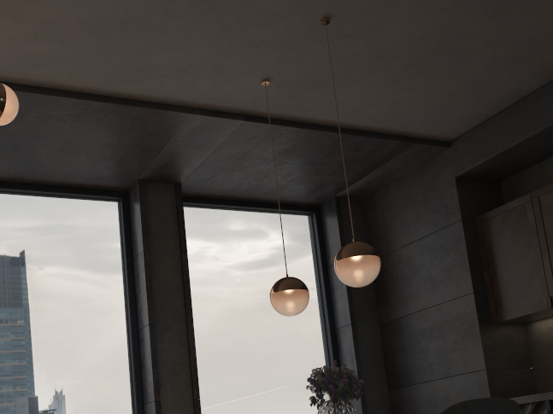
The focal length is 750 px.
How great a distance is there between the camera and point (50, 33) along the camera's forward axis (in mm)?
4215

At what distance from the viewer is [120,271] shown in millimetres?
6113

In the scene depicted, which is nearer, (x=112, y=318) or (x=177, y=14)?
(x=177, y=14)

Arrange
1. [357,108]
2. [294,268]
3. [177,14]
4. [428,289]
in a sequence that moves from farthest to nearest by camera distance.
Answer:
1. [294,268]
2. [428,289]
3. [357,108]
4. [177,14]

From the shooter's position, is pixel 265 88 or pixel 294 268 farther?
pixel 294 268

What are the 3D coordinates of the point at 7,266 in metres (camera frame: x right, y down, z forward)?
(-2.06, 0.45, 5.66)

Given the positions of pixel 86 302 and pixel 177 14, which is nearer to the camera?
pixel 177 14

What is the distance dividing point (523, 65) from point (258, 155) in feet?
6.45

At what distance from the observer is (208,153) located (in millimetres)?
5838

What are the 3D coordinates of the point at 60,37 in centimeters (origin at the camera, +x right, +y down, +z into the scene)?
(-119, -93, 426)

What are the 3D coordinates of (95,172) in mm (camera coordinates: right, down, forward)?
(-1418, -268, 5921)

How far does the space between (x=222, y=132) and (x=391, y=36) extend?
55.9 inches

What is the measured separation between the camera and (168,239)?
613 centimetres

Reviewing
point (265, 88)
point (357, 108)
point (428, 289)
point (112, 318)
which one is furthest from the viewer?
point (428, 289)

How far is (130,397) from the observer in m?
5.77

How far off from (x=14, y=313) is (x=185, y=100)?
2086mm

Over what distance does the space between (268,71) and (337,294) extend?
8.78ft

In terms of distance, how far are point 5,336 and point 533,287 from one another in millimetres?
3920

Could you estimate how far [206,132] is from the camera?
550cm

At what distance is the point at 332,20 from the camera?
176 inches

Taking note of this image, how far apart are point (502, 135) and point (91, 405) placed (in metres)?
3.70

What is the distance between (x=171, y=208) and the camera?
6.24m

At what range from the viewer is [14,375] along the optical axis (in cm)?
540
